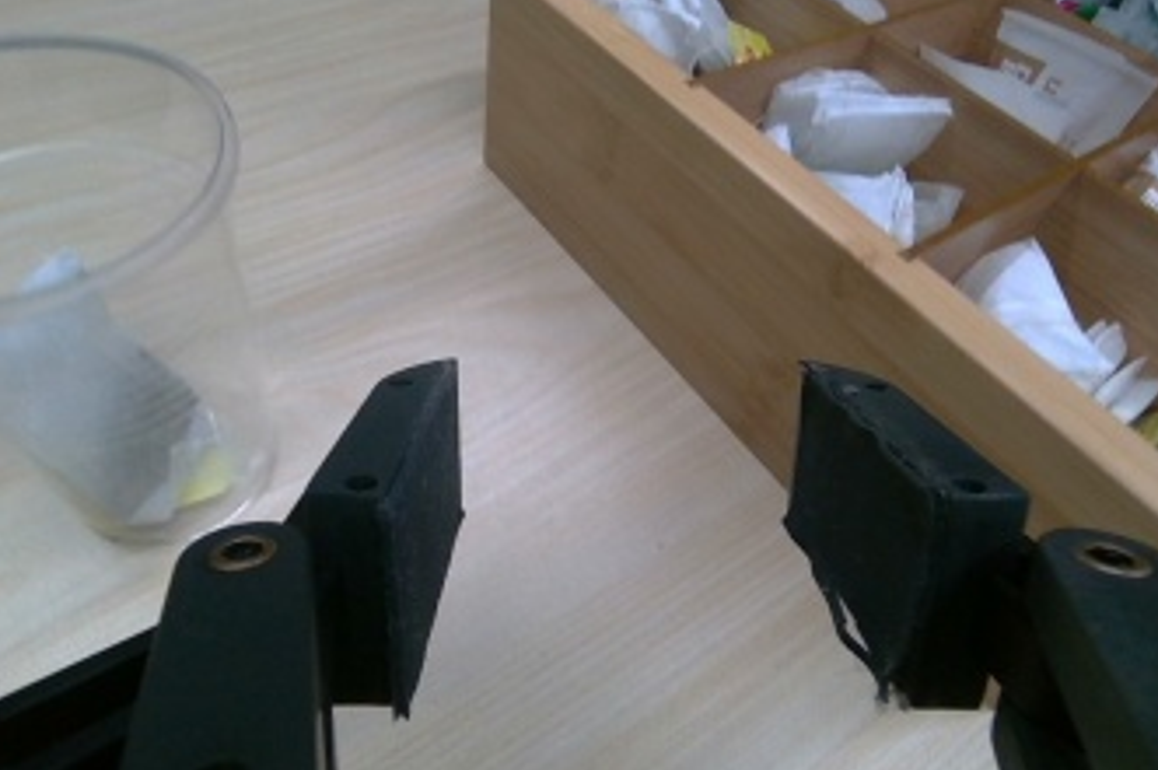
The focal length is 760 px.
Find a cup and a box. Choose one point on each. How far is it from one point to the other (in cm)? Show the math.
Cup: pixel (33, 152), depth ≈ 14.9 cm
Box: pixel (753, 274), depth ≈ 18.5 cm
Offset in the image plane ≈ 15.2 cm
Depth offset = 18.5 - 14.9 = 3.6 cm
Total distance = √(offset in the image plane² + depth offset²) = √(15.2² + 3.6²) = 15.6 cm
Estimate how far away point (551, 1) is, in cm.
21.0
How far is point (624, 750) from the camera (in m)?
0.165
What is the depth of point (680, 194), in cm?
19.6
